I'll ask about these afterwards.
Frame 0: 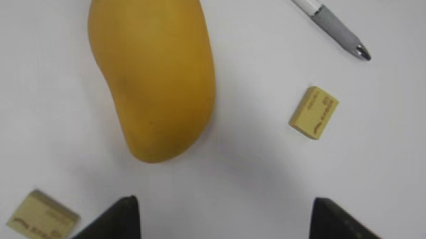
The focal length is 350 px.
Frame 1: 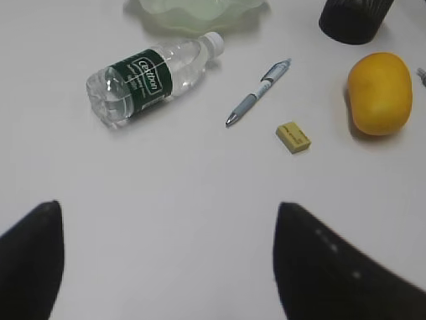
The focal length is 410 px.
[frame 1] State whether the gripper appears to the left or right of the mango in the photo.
Left
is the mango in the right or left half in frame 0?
Left
